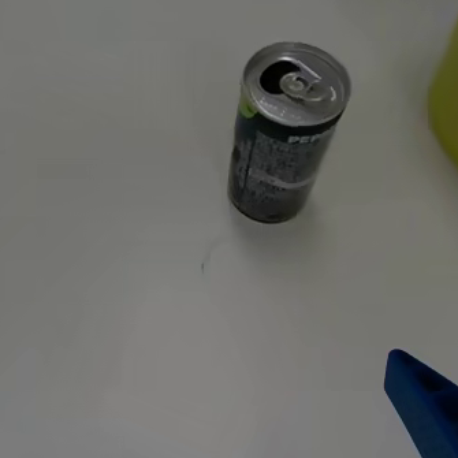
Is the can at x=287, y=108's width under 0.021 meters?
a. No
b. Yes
a
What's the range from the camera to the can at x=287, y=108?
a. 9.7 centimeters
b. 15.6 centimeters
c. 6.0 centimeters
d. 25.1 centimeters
d
